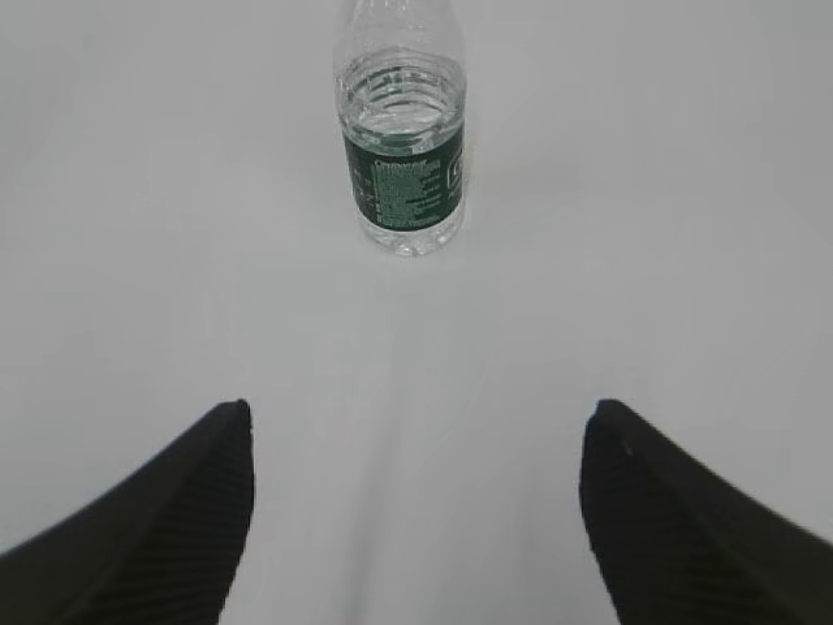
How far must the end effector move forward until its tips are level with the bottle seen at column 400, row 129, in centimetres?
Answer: 17.9 centimetres
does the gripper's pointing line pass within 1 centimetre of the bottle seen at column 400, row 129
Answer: nope
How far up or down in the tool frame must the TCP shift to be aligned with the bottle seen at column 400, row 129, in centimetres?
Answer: 2.2 centimetres up
